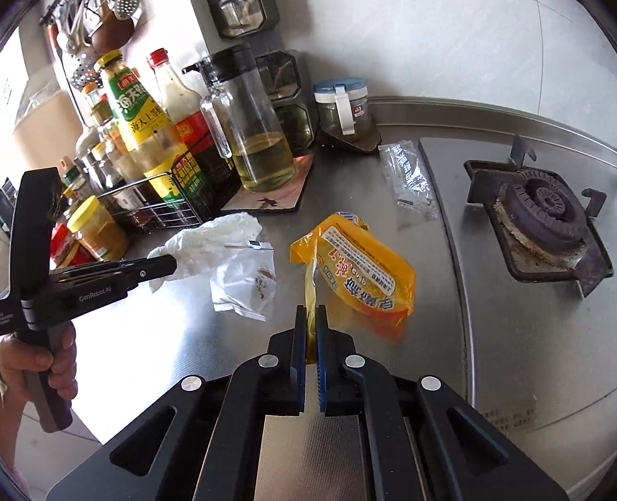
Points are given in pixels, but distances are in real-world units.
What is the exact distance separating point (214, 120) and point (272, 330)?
213mm

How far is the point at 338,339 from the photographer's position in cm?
9.6

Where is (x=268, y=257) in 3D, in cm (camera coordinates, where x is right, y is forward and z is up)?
(-3.3, 20.3, -0.6)

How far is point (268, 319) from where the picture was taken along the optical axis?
20.1cm

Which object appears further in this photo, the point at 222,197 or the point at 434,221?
the point at 222,197

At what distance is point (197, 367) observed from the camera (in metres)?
0.182

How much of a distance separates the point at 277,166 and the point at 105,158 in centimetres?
26.5

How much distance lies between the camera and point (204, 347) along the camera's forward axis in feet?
0.635

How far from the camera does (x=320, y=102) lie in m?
0.329

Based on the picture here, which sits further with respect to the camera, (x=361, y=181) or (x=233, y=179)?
(x=233, y=179)

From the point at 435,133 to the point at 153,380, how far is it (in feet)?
1.754

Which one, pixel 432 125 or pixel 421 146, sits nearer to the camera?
pixel 421 146

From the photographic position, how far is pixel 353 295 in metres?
0.151

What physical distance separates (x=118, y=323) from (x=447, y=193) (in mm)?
426

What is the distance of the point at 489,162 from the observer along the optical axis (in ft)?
0.847

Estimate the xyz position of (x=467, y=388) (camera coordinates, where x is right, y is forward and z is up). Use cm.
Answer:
(11.1, 12.5, -9.6)

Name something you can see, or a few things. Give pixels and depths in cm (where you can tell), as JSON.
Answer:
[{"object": "clear printed wrapper", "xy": [409, 177]}, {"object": "gas burner", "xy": [544, 214]}, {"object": "yellow snack wrapper", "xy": [364, 271], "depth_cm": 15.4}]

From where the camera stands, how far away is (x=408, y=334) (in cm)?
16.6
